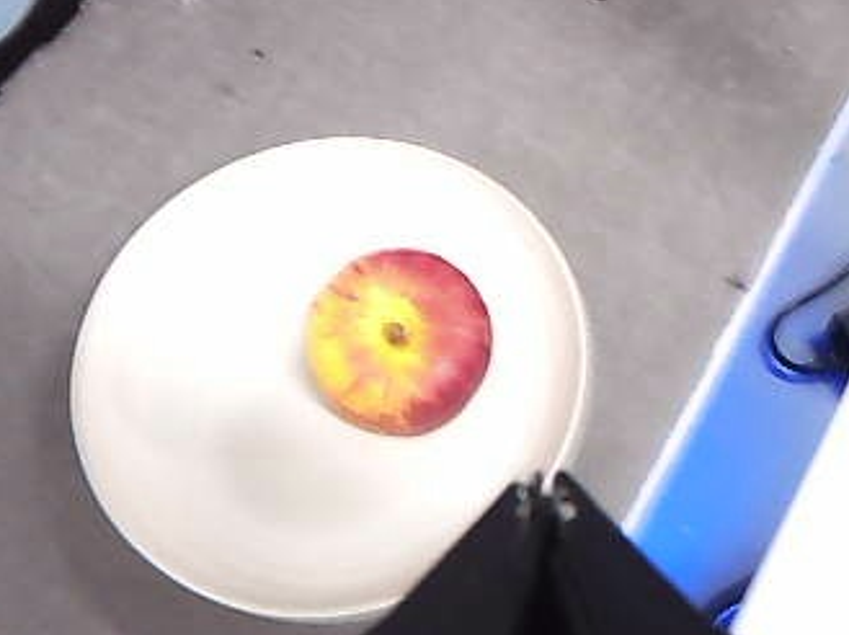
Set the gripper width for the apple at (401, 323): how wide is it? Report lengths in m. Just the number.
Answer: 0.075
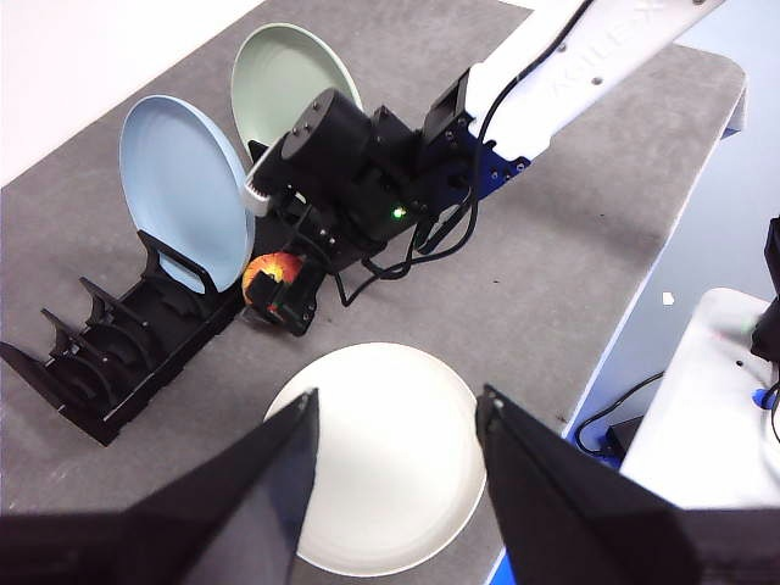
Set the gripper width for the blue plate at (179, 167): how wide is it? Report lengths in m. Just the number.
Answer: 0.169
